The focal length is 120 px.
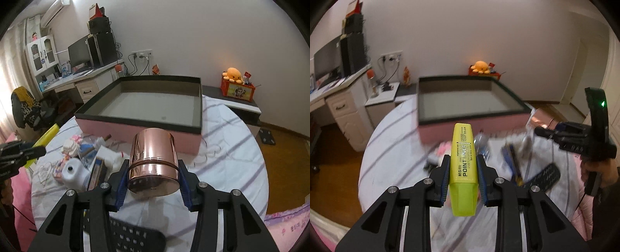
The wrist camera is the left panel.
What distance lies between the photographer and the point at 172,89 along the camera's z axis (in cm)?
35.7

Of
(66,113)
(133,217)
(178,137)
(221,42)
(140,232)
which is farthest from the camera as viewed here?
(66,113)

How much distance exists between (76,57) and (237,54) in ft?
6.204

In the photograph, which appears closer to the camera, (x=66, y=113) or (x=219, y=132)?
(x=219, y=132)

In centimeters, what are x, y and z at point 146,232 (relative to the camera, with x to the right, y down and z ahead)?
(-0.7, 11.8, 10.5)

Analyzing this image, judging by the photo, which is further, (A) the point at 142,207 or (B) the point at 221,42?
(B) the point at 221,42

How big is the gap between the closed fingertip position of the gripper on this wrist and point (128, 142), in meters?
0.116

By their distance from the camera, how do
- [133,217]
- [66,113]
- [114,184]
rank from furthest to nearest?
[66,113] → [133,217] → [114,184]

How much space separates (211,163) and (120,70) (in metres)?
1.153

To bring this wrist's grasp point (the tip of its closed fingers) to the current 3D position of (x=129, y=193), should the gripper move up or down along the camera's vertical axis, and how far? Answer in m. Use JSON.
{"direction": "down", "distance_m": 0.053}

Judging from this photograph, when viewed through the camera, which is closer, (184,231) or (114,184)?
(114,184)

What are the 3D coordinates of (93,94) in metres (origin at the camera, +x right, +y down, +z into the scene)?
(-0.567, -0.364, 1.002)

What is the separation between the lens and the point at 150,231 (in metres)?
0.107

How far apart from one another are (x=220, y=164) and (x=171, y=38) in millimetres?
1222

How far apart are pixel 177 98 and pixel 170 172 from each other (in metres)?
0.288

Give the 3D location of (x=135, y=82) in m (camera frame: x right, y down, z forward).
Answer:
(-0.058, -0.175, 0.384)

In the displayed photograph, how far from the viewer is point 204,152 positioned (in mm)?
194

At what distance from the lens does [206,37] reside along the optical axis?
2.524 ft

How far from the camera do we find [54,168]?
17.5cm

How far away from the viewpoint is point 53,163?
208mm

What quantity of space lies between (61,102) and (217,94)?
249.1 cm

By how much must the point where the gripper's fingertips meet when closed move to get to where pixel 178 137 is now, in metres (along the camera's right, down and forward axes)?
(0.037, -0.030, 0.051)

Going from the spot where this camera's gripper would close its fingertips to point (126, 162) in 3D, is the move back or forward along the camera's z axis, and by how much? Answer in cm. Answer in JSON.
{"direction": "back", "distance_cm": 2.3}

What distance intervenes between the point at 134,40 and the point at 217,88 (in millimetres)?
1031

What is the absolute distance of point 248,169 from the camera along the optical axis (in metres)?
0.148

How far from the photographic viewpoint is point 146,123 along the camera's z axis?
18.4 centimetres

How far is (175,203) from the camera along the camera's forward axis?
139 mm
